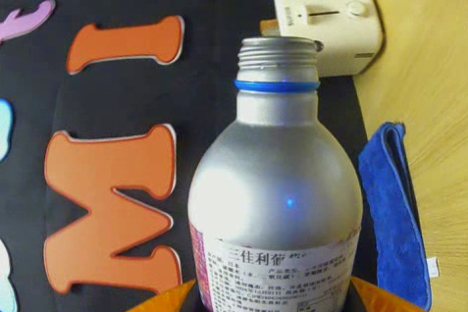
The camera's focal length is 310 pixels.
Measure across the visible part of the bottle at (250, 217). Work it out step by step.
Real size ~ 5.6 cm
Edge pixels: (188, 217), (361, 217)
Size in pixels = 361 - 188 = 173 px
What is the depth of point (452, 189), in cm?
29.0
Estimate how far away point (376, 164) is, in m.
0.478
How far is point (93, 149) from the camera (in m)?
0.585
